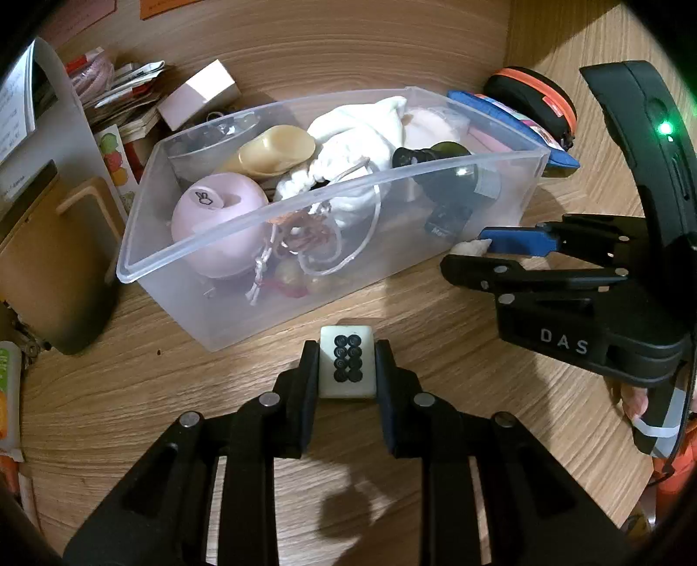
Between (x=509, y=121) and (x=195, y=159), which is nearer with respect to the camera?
(x=195, y=159)

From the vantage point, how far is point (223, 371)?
0.399 feet

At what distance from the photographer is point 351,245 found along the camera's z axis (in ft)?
0.386

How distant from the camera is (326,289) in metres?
0.136

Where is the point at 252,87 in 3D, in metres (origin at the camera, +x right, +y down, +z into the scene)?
(-0.109, -0.220, 0.231)

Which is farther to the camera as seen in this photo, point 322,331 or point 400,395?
point 322,331

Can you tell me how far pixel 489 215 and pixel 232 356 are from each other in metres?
0.181

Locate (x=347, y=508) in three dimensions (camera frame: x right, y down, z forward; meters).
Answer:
(0.000, 0.095, 0.083)

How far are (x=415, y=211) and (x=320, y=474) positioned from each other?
0.126 m

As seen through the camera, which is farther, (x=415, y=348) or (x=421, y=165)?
(x=415, y=348)

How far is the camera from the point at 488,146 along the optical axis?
0.182 metres

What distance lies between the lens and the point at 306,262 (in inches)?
4.39

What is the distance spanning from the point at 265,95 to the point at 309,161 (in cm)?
18.7

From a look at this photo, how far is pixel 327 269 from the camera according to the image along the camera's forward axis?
124 mm

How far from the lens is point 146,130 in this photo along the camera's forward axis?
5.62 inches

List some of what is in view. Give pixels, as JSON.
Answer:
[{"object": "clear bin", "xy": [262, 218]}]

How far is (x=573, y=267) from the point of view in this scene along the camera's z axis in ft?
0.552

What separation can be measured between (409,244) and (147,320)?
16.9 cm
